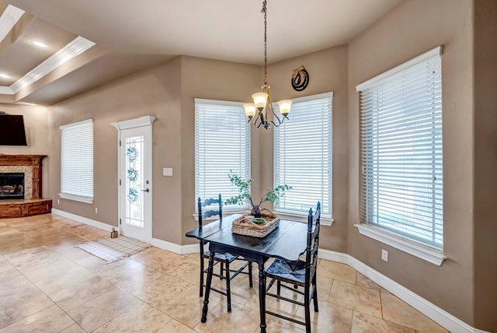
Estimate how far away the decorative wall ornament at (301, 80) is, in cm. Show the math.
Edge pixels: (300, 66), (300, 91)
Real size ≈ 39.5 cm
Apparent size = 91 - 66 = 25 px
Focal length ≈ 220 px
Depth = focal length × real size / apparent size = 220 × 39.5 / 25 = 347.6 cm
